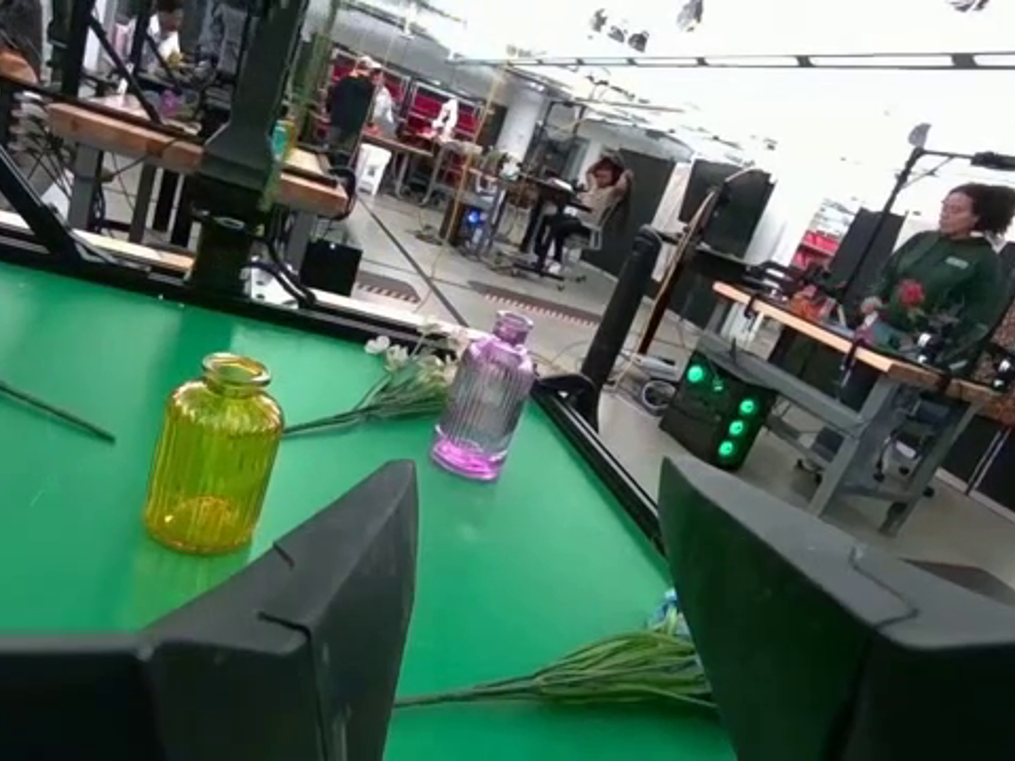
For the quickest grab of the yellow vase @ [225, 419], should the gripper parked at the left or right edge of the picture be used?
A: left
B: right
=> A: left
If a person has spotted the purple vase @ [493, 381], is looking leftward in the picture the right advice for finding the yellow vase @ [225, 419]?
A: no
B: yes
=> B: yes
